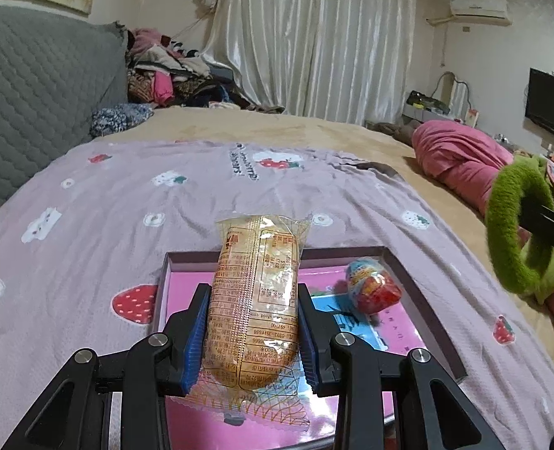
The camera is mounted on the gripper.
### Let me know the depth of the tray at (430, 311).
26 centimetres

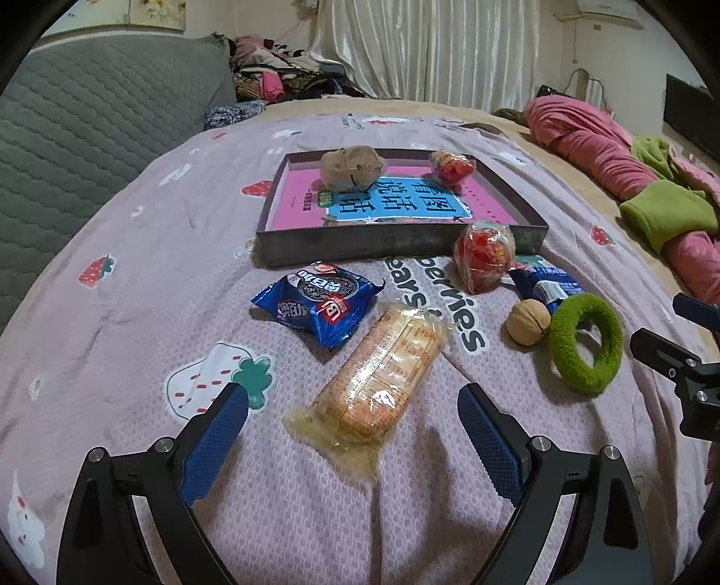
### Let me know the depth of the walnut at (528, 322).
16 centimetres

